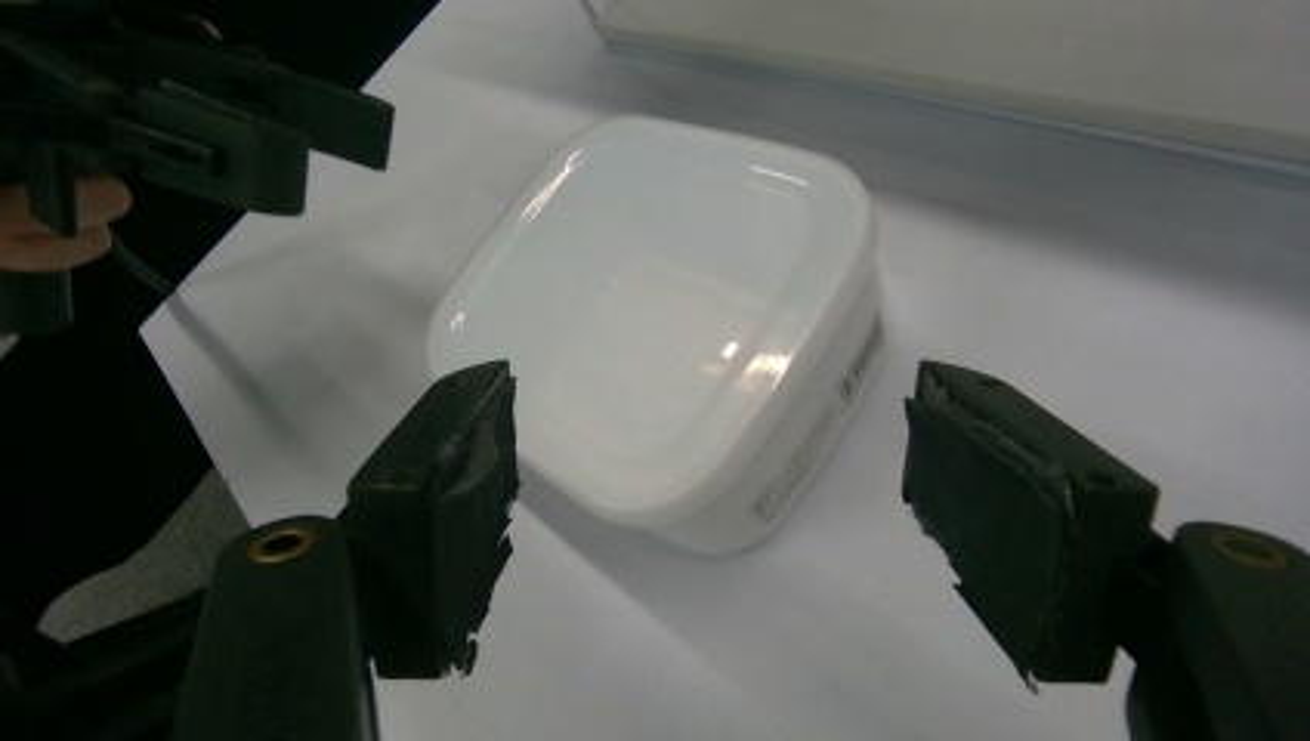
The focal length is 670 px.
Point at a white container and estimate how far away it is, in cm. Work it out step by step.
Pixel: (665, 285)
Edge pixels: (559, 490), (787, 148)
Apparent size = √((787 - 559)² + (490 - 148)²) = 411 px
Physical size ≈ 11.3 cm
Distance from the camera = focal length · physical size / apparent size = 670 · 11.3 / 411 = 18.4 cm
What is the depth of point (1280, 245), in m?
0.18
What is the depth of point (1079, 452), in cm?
7.2
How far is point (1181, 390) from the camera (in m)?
0.18
